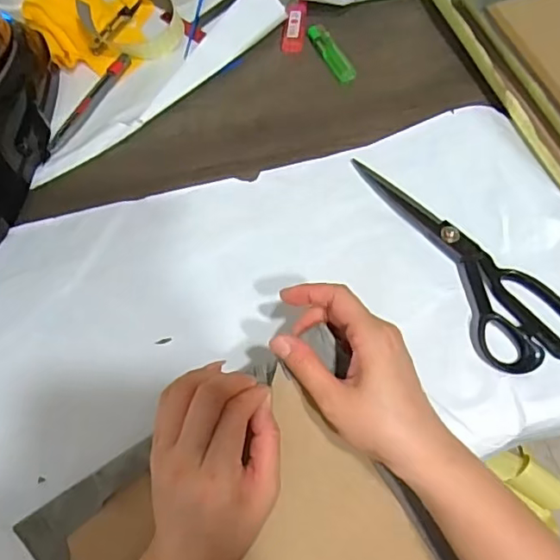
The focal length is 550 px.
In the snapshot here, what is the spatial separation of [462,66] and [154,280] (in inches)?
15.38

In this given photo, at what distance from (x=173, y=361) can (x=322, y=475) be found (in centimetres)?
15.0

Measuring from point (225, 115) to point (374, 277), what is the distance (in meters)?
0.236

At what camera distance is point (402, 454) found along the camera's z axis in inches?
13.18

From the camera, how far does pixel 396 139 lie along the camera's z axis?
0.515 metres

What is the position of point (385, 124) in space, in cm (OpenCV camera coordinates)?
(10.6, -15.7, 54.9)

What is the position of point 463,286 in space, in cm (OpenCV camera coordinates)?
(15.3, 0.6, 45.4)

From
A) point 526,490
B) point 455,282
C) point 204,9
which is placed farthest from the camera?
point 526,490

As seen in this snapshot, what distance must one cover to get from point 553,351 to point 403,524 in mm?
178

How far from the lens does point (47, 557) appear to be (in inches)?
14.55

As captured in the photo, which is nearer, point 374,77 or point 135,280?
point 135,280

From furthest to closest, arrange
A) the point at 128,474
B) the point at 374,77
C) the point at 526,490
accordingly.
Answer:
1. the point at 526,490
2. the point at 374,77
3. the point at 128,474

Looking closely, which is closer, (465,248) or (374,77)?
(465,248)

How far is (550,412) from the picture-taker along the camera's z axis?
413mm

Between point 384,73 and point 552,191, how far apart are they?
0.216m

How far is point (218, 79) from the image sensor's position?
579 mm

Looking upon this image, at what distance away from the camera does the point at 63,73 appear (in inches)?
23.07

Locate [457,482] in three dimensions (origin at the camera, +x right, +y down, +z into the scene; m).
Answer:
(0.108, 0.123, 0.330)

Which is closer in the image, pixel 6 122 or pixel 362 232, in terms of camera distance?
pixel 362 232

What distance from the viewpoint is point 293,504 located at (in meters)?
0.384

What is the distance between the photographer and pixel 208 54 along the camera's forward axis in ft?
1.879

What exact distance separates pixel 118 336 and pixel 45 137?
23.8 centimetres

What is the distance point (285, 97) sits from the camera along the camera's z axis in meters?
0.574
